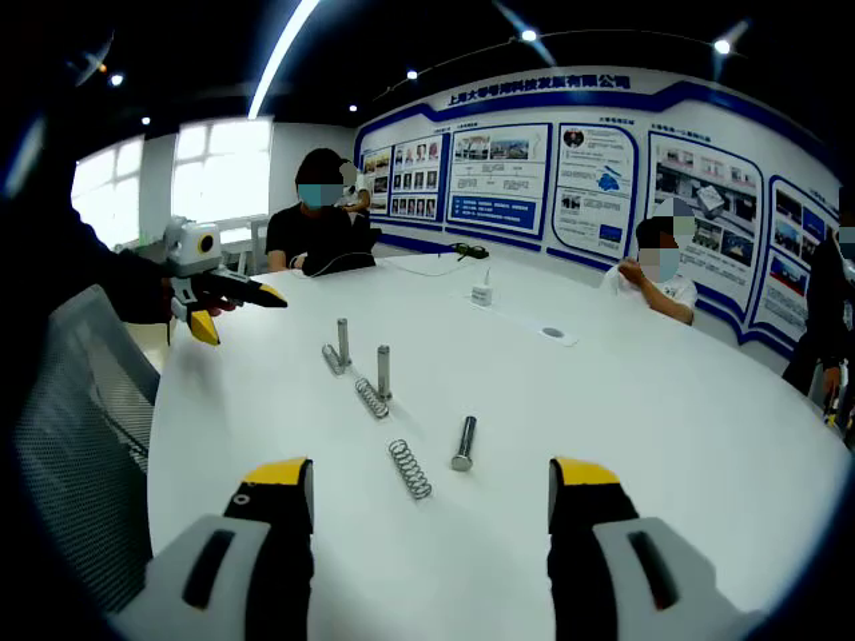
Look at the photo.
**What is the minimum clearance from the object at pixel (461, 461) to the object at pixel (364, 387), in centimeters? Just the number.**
7.2

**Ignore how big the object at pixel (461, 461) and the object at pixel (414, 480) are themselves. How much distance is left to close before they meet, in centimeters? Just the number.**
2.5

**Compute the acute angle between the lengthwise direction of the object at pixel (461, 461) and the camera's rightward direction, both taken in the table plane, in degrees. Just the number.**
72

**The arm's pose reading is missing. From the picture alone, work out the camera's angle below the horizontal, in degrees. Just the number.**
23

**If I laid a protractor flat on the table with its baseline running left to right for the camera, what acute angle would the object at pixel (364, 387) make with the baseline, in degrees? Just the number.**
55

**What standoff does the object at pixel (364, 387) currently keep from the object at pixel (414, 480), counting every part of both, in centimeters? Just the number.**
3.9

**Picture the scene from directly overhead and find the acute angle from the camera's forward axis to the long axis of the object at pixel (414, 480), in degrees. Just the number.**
27

